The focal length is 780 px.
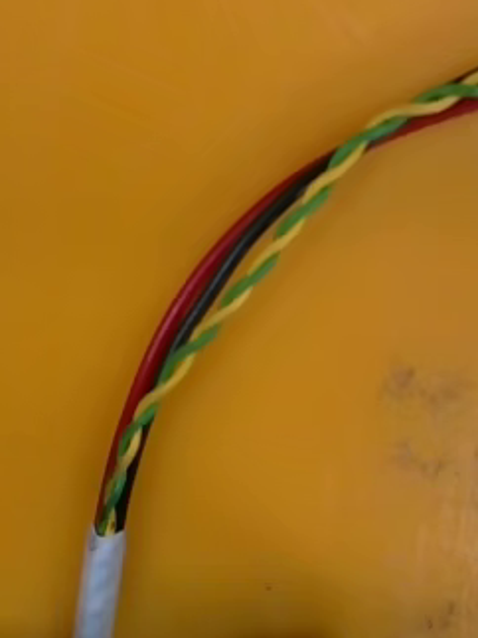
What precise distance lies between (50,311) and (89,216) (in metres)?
0.01

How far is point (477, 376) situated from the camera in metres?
0.10

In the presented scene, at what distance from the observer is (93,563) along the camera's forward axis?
0.10 metres

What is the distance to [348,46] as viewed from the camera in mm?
85

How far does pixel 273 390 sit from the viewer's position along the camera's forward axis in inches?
3.82

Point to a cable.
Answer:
[97,595]

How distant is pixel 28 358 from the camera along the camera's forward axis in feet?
0.30

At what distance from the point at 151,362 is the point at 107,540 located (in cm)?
2.4

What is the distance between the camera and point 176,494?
0.10 meters

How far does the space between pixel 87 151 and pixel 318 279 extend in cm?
3.1

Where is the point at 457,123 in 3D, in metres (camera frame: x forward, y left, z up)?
(0.090, -0.024, 0.022)

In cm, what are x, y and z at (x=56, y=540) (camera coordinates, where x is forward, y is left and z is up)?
(10.0, 2.4, -2.9)

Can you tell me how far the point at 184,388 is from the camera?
0.313 feet

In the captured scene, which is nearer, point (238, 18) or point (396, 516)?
point (238, 18)

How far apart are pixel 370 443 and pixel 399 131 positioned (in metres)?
0.04

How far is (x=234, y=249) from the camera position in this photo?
89 mm
